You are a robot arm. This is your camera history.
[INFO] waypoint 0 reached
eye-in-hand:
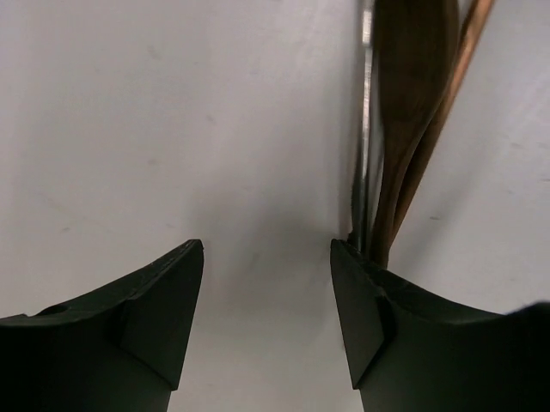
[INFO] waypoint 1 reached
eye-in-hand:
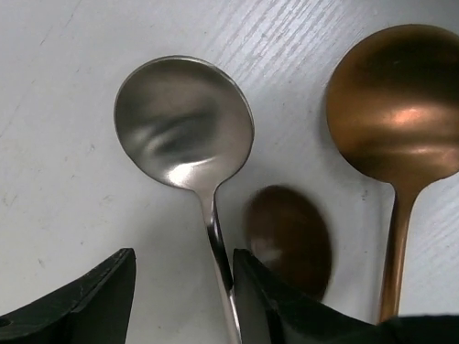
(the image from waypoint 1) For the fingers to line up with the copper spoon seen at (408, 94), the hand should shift 0.07 meters right.
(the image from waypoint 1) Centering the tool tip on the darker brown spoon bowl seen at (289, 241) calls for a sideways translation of 0.04 meters right.
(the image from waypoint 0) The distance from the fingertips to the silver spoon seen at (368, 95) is 0.08 meters.
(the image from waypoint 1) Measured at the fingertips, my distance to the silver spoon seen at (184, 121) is 0.05 meters.
